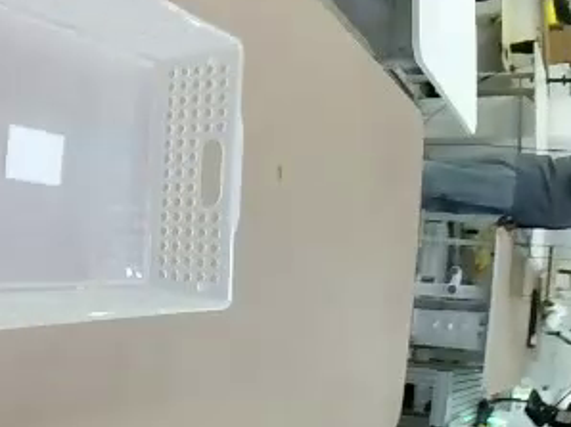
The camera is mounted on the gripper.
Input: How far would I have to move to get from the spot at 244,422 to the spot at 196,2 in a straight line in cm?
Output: About 41.8 centimetres
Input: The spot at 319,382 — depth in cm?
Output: About 86.0 centimetres
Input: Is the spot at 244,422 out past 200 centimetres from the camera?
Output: No
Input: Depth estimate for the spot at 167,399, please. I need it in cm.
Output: About 57.3 centimetres
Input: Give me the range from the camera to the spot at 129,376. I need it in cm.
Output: About 52.8 centimetres
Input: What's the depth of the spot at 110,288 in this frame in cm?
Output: About 49.9 centimetres
